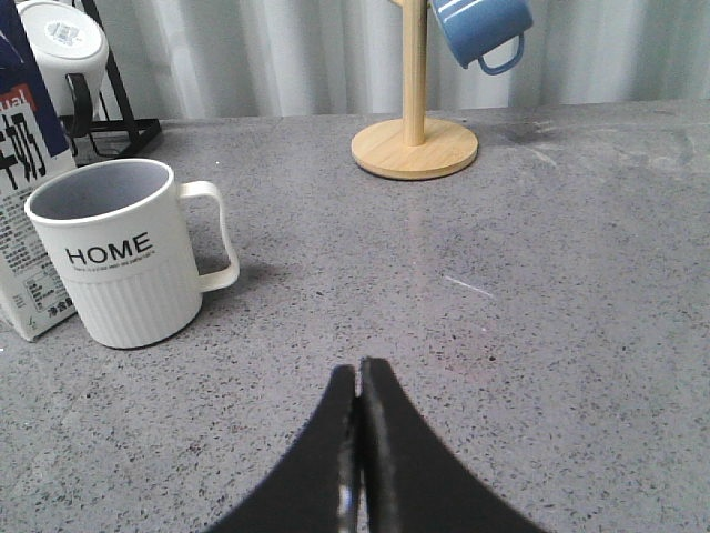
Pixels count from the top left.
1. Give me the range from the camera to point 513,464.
25.9 centimeters
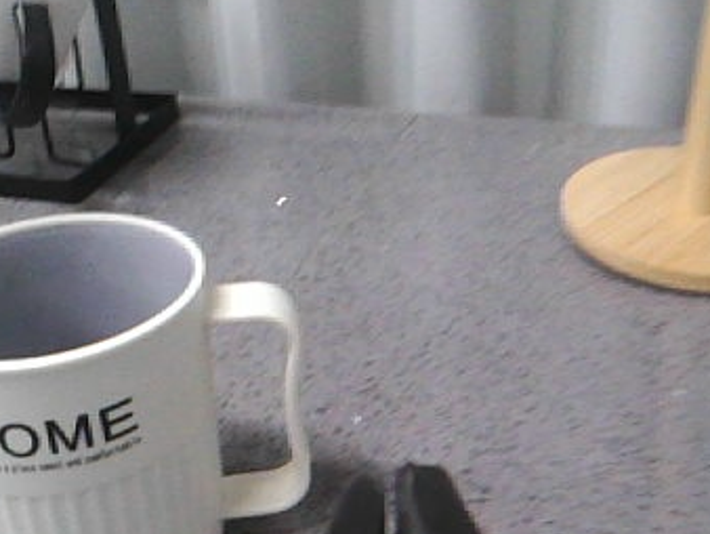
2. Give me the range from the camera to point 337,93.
71.5 centimeters
